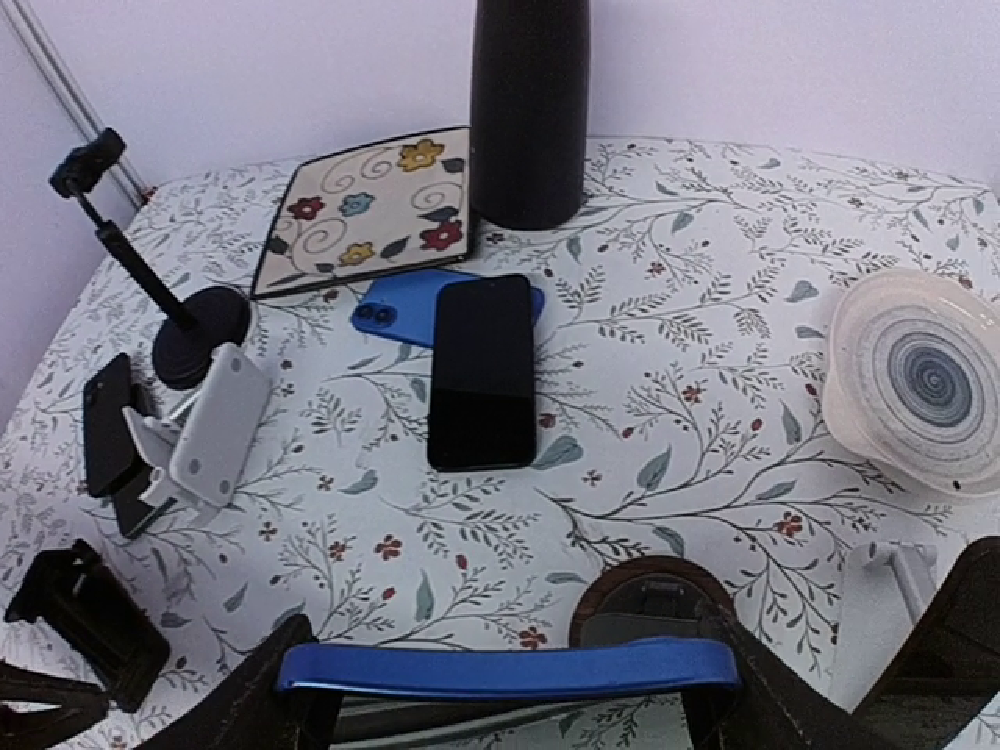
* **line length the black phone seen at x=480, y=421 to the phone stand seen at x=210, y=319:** 283 millimeters
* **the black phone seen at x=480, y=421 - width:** 70 millimeters
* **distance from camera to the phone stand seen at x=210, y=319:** 437 millimeters
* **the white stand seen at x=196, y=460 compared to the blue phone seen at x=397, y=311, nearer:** the white stand
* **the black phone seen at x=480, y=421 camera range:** 340 millimeters
